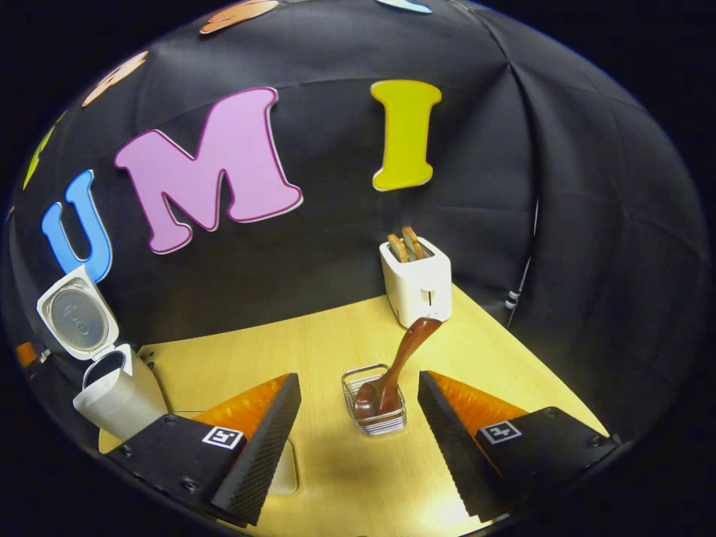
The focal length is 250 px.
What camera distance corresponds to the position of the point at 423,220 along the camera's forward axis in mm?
621

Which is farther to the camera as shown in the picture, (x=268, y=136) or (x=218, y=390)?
(x=218, y=390)

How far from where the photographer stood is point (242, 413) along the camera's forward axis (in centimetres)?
8.5

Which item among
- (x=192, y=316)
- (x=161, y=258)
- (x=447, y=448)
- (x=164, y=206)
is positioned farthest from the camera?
(x=192, y=316)

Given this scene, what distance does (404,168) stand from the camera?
508 millimetres

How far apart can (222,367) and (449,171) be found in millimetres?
803

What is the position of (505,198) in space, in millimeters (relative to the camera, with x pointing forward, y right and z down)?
(567, 419, -227)

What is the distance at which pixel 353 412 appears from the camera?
0.27m

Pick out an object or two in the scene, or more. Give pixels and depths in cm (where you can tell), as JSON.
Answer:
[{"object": "wire chopstick holder", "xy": [376, 423]}, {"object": "wooden spoon", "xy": [397, 365], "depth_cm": 28.1}, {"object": "white rice cooker", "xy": [117, 398]}, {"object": "white toaster", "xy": [420, 287], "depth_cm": 47.2}, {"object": "table", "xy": [274, 350], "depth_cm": 53.6}]

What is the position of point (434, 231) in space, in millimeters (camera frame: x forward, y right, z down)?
(638, 212, -117)

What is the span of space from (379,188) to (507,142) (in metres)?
0.41

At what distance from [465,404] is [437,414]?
16 millimetres

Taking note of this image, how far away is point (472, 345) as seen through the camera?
0.43 m

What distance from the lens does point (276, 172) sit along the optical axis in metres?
0.40

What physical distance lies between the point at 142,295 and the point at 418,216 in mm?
777

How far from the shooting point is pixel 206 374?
1.528 ft

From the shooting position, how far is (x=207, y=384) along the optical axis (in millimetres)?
431

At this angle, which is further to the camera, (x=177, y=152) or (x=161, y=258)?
(x=161, y=258)
